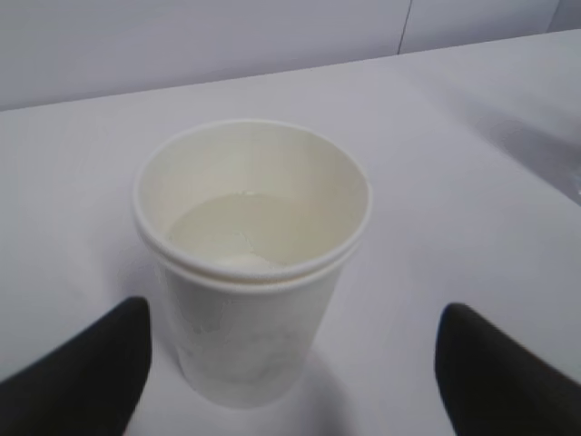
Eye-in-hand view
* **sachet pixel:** not in the image
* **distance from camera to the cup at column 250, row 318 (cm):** 12.4
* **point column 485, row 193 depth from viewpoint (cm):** 29.5
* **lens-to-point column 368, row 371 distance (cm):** 18.3
